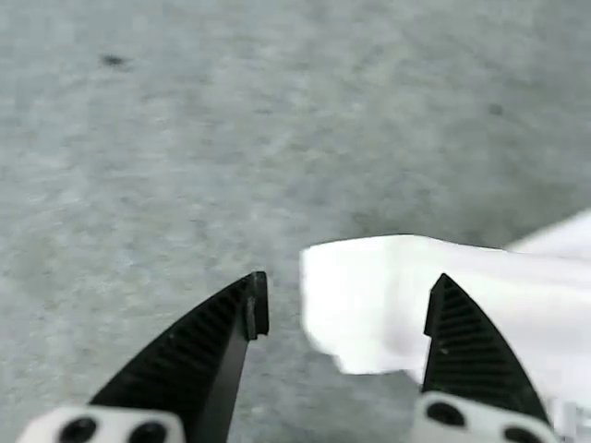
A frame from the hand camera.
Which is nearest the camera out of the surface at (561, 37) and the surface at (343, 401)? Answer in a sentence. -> The surface at (561, 37) is nearer.
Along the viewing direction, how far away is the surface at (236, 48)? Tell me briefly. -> Looks like 17.3cm.
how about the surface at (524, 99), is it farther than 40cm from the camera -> No
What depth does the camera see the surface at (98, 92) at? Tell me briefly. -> 17.6cm or so.
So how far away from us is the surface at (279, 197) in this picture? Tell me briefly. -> Maybe 18.8cm.
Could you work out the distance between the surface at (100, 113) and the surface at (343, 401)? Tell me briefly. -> Close to 17.9cm.
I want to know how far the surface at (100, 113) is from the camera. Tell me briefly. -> Approximately 17.8cm.
